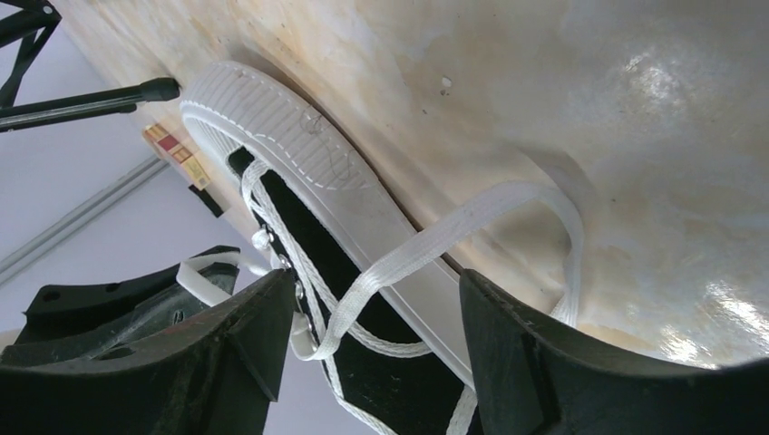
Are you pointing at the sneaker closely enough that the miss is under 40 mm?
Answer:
yep
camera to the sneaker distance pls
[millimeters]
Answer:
164 mm
